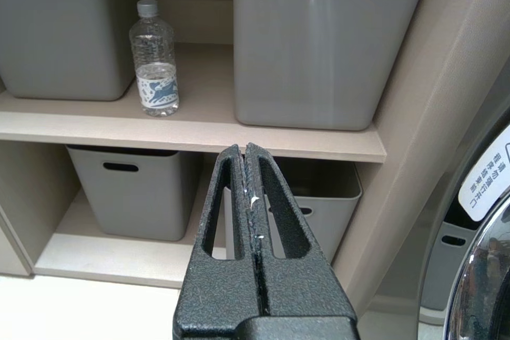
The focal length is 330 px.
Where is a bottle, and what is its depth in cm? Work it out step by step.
Pixel: (152, 33)
Opposite edges: (133, 59), (174, 56)
Size in the image = √((174 − 133)² + (59 − 56)²) = 41 px
True size ≈ 6.7 cm
Depth = focal length × true size / size in the image = 330 × 6.7 / 41 = 53.9 cm
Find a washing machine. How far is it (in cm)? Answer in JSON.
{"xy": [483, 219], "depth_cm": 29.2}
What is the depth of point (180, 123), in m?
0.59
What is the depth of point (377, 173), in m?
0.55
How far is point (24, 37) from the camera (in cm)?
55.9
